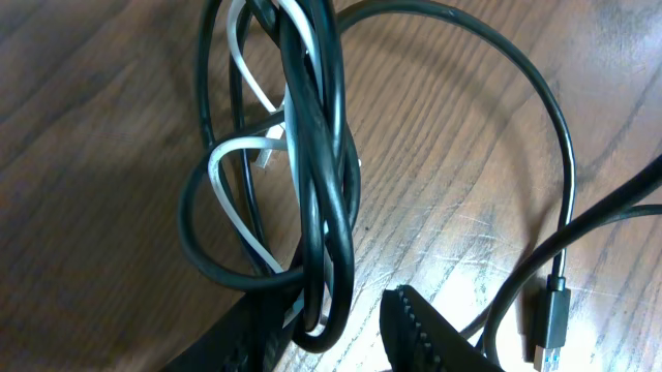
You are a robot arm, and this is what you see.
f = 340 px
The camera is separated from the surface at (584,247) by 172 mm.
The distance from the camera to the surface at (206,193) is 150 mm.
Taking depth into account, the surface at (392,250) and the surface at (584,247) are 103 mm apart.
